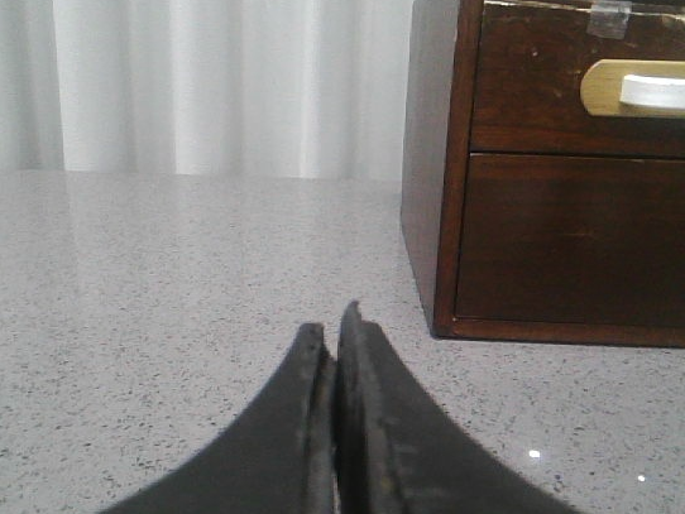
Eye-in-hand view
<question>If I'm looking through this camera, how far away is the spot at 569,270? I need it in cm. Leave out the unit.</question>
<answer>36.1</answer>
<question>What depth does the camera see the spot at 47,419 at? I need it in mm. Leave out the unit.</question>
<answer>294</answer>
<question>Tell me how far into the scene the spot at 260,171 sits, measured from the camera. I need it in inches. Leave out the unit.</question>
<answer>31.0</answer>
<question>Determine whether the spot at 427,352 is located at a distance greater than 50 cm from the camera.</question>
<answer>no</answer>
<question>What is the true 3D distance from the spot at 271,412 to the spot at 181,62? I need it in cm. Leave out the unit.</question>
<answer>71.6</answer>
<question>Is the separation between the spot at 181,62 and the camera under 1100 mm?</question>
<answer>yes</answer>
